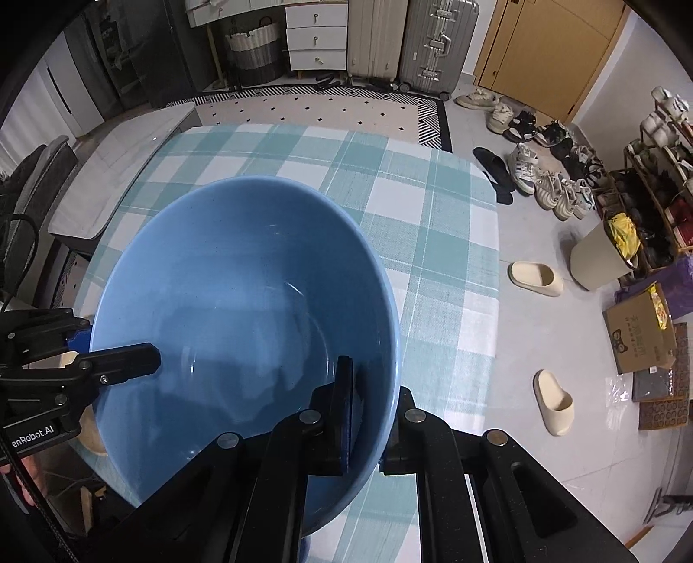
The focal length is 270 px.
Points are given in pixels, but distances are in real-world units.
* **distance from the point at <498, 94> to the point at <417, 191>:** 1.929 m
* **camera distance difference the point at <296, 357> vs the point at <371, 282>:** 0.060 m
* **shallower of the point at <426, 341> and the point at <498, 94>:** The point at <426, 341>
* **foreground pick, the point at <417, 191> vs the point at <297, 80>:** The point at <417, 191>
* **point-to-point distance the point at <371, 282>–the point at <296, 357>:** 0.085 m
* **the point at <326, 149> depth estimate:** 0.387 m
